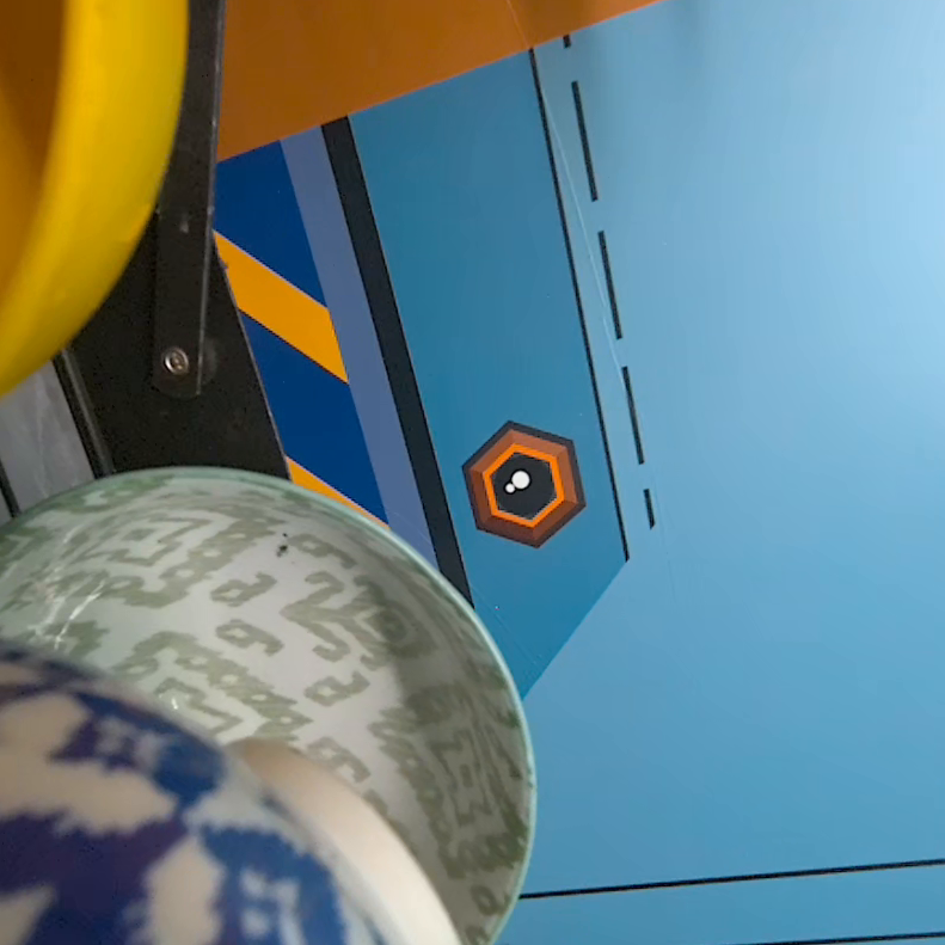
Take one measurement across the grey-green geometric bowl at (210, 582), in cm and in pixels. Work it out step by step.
Real span ≈ 10.0 cm
Edges: (39, 505), (533, 807)
Apparent span = √((533 − 39)² + (807 − 505)²) = 579 px
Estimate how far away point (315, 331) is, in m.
0.30
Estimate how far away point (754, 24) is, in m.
0.25
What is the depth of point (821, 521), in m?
0.30
